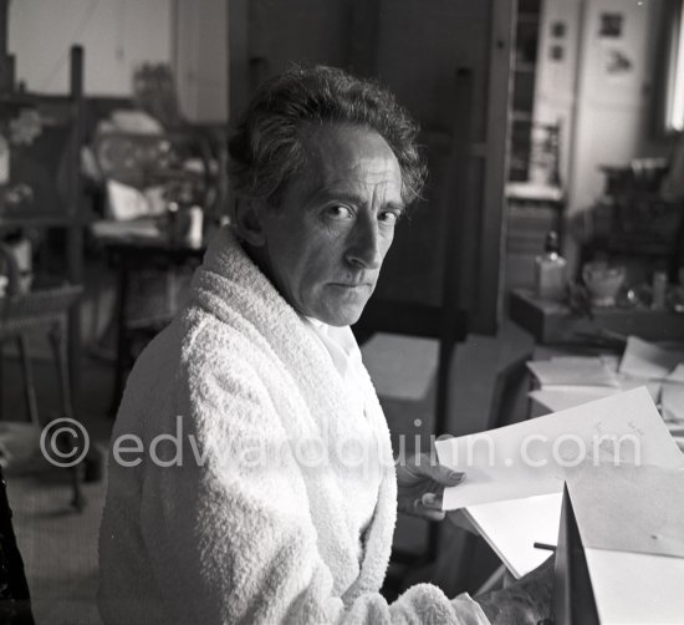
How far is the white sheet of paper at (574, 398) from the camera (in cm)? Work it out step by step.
Opposite edges: (531, 402), (619, 391)
Actual span ≈ 10.4 cm
Span in the image = sqrt((619 - 531)^2 + (402 - 391)^2) = 89 px
Focal length ≈ 850 px
Distance from the camera = focal length * actual span / span in the image = 850 * 10.4 / 89 = 99.3 cm
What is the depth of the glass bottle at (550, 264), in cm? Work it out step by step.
Opposite edges: (550, 230), (550, 298)
Actual span ≈ 12.1 cm
Span in the image = 298 - 230 = 68 px
Distance from the camera = focal length * actual span / span in the image = 850 * 12.1 / 68 = 151.2 cm
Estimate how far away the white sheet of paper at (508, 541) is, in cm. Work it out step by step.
Opposite edges: (465, 511), (561, 511)
Actual span ≈ 9.8 cm
Span in the image = 561 - 465 = 96 px
Distance from the camera = focal length * actual span / span in the image = 850 * 9.8 / 96 = 86.8 cm
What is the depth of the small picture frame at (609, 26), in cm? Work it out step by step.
Opposite edges: (611, 12), (611, 38)
Actual span ≈ 20.0 cm
Span in the image = 38 - 12 = 26 px
Distance from the camera = focal length * actual span / span in the image = 850 * 20.0 / 26 = 653.8 cm
